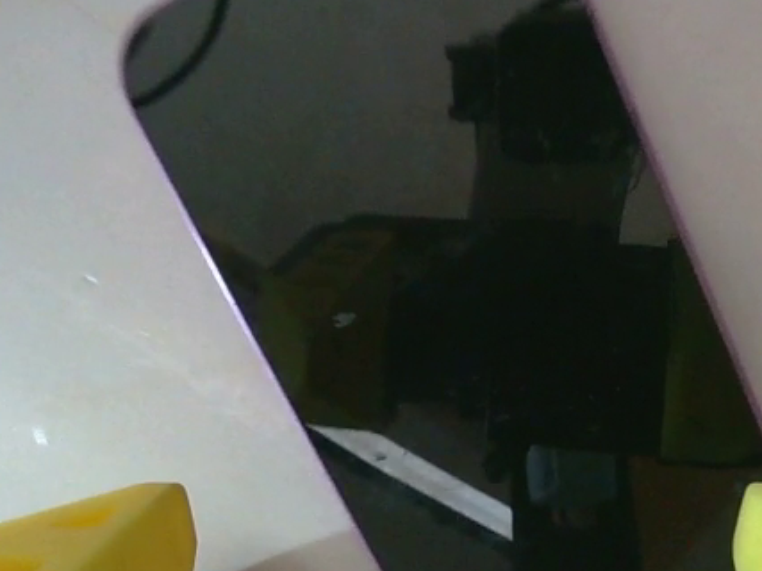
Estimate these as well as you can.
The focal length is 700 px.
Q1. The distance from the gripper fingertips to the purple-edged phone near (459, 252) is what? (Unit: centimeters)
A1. Approx. 4.0 cm.

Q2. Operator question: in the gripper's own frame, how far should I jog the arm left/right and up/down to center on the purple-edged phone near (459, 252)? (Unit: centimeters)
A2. Left 0.1 cm, then up 2.5 cm.

